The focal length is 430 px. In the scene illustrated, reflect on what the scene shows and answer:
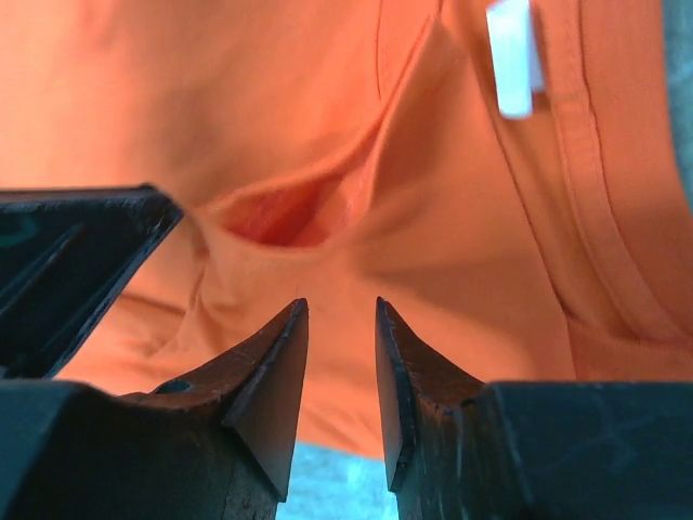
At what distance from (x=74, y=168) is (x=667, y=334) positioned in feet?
0.890

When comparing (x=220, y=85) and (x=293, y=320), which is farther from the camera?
(x=220, y=85)

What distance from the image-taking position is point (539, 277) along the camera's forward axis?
0.438ft

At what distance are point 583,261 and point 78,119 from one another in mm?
233

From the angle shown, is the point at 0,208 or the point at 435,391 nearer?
the point at 435,391

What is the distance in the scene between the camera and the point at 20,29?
204mm

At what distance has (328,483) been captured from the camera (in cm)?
22.8

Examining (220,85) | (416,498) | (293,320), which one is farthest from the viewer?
(220,85)

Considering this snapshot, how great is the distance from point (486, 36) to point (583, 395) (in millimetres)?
116

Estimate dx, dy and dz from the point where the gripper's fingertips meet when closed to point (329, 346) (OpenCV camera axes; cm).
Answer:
(-0.6, 2.1, 4.1)

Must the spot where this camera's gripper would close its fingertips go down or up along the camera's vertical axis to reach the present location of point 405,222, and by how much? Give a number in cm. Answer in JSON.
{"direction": "up", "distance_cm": 3.1}

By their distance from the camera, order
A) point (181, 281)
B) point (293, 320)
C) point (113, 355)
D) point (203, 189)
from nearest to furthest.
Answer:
point (293, 320)
point (203, 189)
point (181, 281)
point (113, 355)

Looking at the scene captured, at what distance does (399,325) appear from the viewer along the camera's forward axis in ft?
0.388

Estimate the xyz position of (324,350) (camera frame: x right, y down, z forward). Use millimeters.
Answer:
(-14, 42, 194)

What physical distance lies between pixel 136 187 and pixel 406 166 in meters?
0.104

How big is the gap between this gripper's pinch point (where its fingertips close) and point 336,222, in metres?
0.036

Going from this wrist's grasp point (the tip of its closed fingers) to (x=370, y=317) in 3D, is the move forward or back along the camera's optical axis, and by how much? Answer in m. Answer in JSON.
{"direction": "forward", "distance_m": 0.024}

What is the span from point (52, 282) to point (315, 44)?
11.7 centimetres

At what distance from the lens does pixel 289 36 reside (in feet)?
0.482

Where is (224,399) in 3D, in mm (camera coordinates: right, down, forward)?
(-21, 22, 67)

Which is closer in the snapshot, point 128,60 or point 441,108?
point 441,108

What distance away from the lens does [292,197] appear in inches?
6.57

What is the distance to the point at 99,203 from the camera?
14.7cm

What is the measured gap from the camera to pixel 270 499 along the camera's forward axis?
0.095 metres

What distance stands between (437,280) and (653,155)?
7.4 cm

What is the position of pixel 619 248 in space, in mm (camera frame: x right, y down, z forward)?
(78, -3, 124)

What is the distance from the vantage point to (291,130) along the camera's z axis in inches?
6.26
